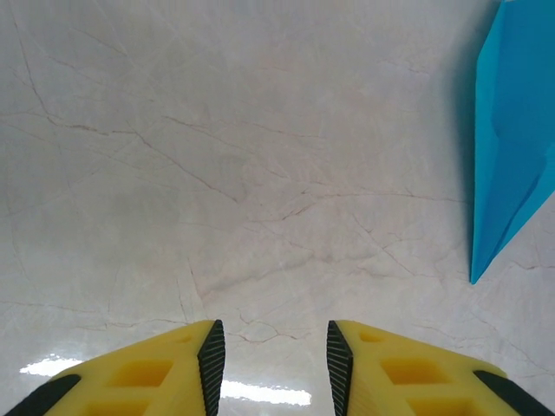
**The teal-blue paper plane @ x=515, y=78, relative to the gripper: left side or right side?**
Easy: right.

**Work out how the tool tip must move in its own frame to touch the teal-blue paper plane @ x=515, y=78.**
Move 16.1 cm right, 5.2 cm up and 17.1 cm forward.

